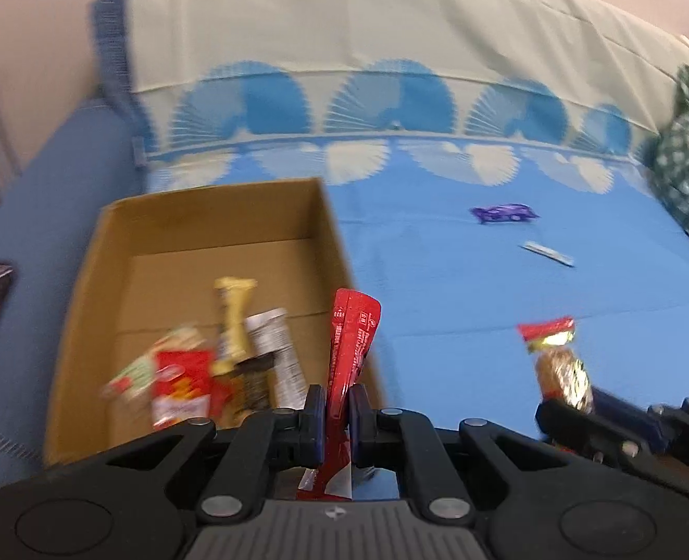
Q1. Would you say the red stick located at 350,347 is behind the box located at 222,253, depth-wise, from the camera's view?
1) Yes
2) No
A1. 2)

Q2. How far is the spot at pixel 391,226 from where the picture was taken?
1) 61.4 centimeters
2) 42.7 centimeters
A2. 1)

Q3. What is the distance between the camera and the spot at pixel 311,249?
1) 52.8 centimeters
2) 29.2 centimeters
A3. 1)

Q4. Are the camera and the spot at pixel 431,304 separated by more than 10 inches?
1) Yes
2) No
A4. 1)

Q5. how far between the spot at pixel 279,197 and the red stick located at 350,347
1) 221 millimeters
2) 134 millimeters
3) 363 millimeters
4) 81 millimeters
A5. 3)

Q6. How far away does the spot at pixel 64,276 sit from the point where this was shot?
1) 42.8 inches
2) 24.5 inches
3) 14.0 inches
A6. 3)

